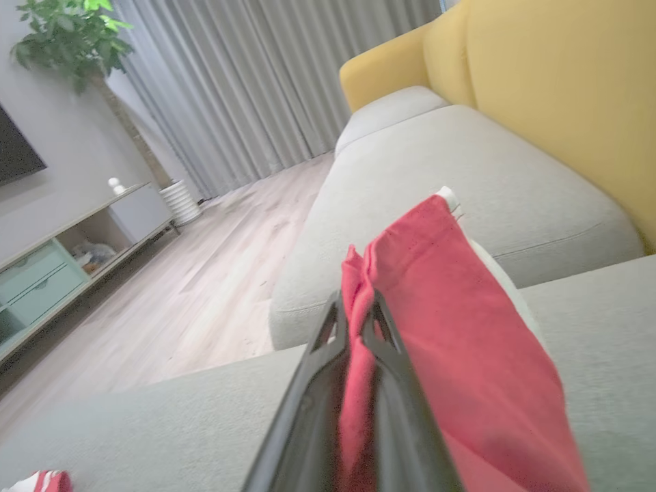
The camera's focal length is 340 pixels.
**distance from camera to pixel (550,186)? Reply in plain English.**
It's roughly 0.49 metres from the lens.

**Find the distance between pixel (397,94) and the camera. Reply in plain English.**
Its depth is about 2.17 metres.

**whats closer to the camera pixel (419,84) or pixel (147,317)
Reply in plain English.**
Pretty sure it's pixel (147,317).

